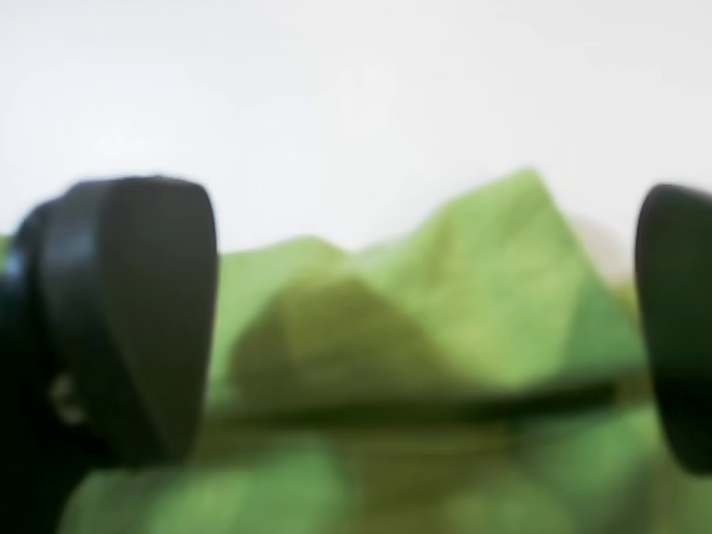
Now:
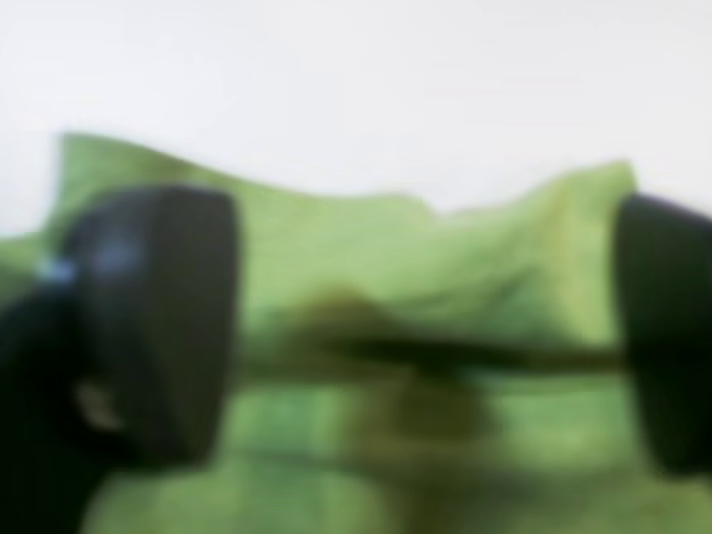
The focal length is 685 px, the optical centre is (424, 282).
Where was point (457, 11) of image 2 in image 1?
[398, 92]
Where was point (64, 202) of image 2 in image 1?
hidden
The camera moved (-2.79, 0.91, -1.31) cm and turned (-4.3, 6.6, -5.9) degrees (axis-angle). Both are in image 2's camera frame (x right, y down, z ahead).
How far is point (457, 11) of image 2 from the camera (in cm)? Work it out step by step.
Match in image 1: (398, 92)
Lens distortion: small
With the camera's turn undone = (398, 92) rotated by (4.3, -6.6, 5.9) degrees = (340, 27)
Disparity in x = 340 − 457 = -117 px
Pixels from centre = 340 − 424 = -84 px
Depth = (focal length × move right − pixels from centre × move ahead) ÷ disparity = (685 × (-2.79) − (-84) × (-1.31)) ÷ (-117) = (-1911.15 − 110.04) ÷ (-117) = -2021.19 ÷ (-117) = 17.3 cm
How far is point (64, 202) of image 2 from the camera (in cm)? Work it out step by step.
Match in image 1: hidden, so can't triangulate
Depth by eye ≈ 15.9 cm
